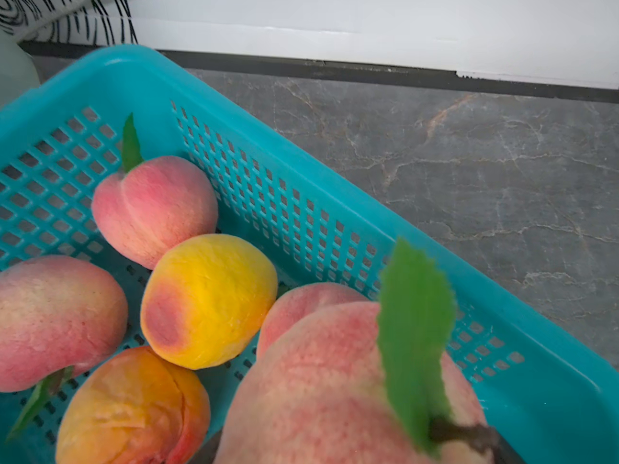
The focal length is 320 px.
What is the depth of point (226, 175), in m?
0.227
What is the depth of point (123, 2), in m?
0.353
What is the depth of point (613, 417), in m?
0.126
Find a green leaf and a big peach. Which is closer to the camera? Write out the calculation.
Green leaf: pixel (132, 160), depth ≈ 20.9 cm
Big peach: pixel (46, 319), depth ≈ 17.4 cm
Depths: 17.4 < 20.9
Closer to the camera: big peach
